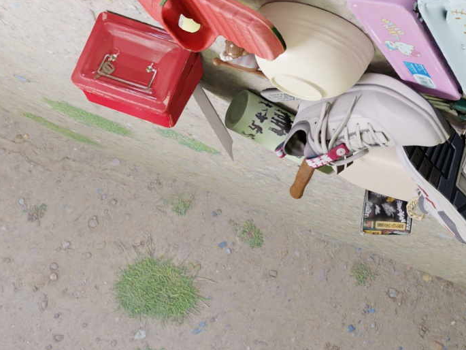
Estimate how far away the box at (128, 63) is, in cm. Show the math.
Opposite edges: (82, 48), (195, 88)
Real size across the line of sight ≈ 18.4 cm
Apparent size = sqrt((195 - 82)^2 + (88 - 48)^2) = 120 px
Focal length ≈ 620 px
Depth = focal length * real size / apparent size = 620 * 18.4 / 120 = 95.1 cm
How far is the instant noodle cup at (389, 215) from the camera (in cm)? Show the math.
Opposite edges: (361, 220), (412, 220)
Real size across the line of sight ≈ 11.0 cm
Apparent size = 412 - 361 = 51 px
Depth = focal length * real size / apparent size = 620 * 11.0 / 51 = 133.7 cm
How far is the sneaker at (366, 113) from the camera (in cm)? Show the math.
Opposite edges: (282, 151), (444, 117)
Real size across the line of sight ≈ 21.2 cm
Apparent size = sqrt((444 - 282)^2 + (151 - 117)^2) = 166 px
Depth = focal length * real size / apparent size = 620 * 21.2 / 166 = 79.2 cm
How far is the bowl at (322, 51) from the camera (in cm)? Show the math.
Opposite edges: (256, 56), (374, 56)
Real size across the line of sight ≈ 14.2 cm
Apparent size = 374 - 256 = 118 px
Depth = focal length * real size / apparent size = 620 * 14.2 / 118 = 74.6 cm
